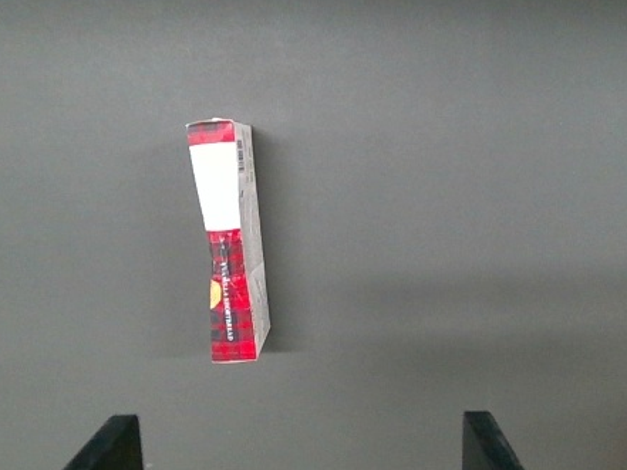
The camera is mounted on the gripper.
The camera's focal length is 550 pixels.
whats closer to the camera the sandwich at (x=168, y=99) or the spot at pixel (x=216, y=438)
I can't spot any sandwich.
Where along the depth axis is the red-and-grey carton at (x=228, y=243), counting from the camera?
Maybe 48.9 centimetres.
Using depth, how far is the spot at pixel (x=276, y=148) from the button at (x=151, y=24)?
I can't see the button here.
